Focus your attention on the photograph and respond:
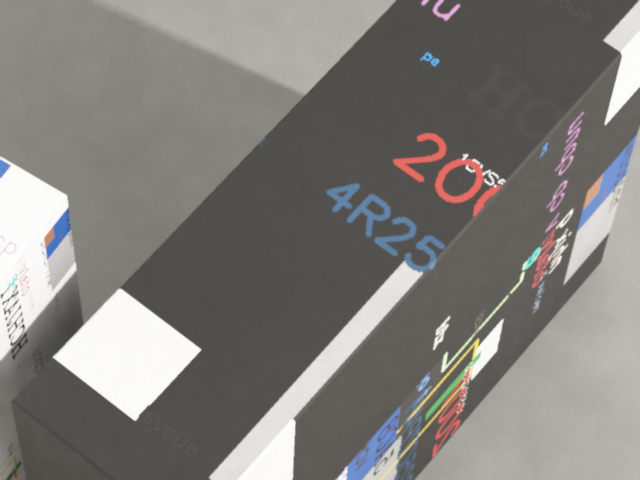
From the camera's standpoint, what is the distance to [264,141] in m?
0.662

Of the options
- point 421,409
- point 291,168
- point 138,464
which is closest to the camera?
point 138,464

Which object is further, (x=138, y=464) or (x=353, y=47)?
(x=353, y=47)

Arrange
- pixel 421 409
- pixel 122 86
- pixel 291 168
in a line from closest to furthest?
pixel 291 168, pixel 421 409, pixel 122 86

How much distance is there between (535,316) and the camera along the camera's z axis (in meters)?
0.798

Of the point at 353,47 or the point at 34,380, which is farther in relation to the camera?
the point at 353,47

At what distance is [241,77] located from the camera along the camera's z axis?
0.867 meters

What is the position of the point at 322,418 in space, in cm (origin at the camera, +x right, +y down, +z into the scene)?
(0.1, 4.7, 64.6)

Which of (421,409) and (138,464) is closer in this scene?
(138,464)

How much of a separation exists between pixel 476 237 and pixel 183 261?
82mm

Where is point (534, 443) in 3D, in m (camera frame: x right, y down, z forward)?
(0.071, 0.067, 0.804)

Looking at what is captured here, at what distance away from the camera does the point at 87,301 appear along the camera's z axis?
824mm

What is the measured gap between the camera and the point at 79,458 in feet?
2.035

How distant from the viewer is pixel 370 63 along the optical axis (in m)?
0.675

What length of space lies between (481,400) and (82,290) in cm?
14.0

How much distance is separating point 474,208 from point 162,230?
20.6 cm

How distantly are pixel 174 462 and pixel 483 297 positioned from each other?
138mm

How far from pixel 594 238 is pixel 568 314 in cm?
3.7

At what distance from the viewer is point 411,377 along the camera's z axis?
703 mm

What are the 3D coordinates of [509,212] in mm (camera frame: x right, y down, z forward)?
(53, -8, 681)

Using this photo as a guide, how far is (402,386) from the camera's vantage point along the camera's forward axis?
27.58 inches

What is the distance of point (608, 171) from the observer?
2.482ft

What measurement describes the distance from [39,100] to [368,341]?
0.856ft
